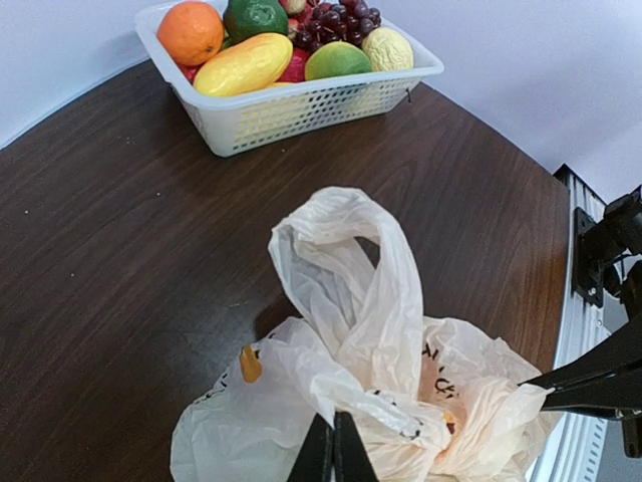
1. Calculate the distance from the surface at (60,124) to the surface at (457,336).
482 mm
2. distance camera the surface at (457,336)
146 mm
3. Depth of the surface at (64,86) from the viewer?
336 mm
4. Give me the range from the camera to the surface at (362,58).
317 mm
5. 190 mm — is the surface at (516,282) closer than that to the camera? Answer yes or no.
no
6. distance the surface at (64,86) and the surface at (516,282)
659 mm
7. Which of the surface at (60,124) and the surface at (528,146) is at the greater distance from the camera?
the surface at (528,146)
